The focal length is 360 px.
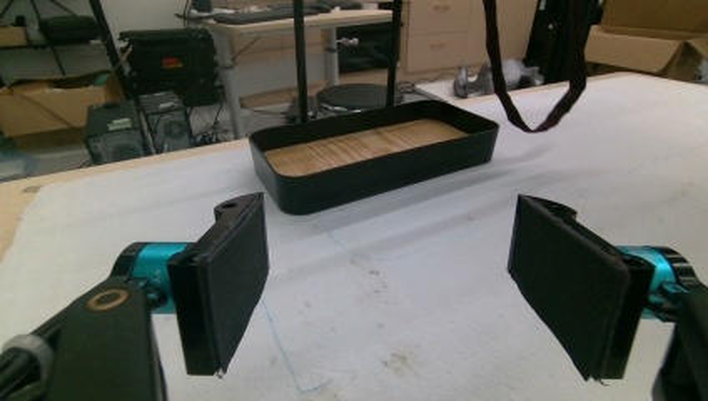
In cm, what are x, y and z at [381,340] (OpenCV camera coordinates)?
(1.3, 6.5, 17.0)

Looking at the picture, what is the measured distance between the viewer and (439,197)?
0.905ft

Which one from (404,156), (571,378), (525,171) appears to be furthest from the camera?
(525,171)

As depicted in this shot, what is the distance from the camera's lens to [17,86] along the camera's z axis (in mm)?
2013

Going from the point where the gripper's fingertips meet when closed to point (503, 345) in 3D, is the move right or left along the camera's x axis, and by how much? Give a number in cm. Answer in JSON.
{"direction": "right", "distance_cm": 5.9}

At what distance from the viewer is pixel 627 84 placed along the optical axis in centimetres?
55.1

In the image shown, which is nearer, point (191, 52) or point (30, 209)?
point (30, 209)

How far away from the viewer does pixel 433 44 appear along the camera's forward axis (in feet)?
8.759

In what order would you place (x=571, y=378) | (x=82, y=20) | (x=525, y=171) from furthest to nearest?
(x=82, y=20) → (x=525, y=171) → (x=571, y=378)

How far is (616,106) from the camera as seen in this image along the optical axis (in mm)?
461

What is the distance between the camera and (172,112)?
1.460 meters

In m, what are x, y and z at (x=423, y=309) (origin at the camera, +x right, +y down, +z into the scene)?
(0.035, 0.056, 0.184)

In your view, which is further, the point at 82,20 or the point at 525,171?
the point at 82,20

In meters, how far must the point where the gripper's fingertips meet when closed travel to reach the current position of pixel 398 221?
0.138

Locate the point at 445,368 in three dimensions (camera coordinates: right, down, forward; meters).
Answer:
(0.039, 0.073, 0.157)

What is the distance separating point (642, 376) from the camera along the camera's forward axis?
0.148 m

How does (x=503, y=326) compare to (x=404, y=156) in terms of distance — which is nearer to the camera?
(x=503, y=326)

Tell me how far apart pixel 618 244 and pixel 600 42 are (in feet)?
5.666

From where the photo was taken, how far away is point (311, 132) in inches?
13.24

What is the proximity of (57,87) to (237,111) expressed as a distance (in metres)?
1.131

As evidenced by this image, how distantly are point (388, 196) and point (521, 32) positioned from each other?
10.126 ft

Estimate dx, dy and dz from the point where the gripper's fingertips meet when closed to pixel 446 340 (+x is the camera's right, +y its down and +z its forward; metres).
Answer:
(0.034, 0.058, 0.056)

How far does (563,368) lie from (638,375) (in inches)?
1.11

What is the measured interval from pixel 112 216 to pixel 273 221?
0.118 metres

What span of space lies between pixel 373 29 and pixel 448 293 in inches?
99.78

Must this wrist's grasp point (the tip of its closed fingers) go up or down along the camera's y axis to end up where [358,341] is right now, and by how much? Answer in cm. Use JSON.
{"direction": "down", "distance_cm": 5.8}

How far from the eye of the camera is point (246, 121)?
2.308m
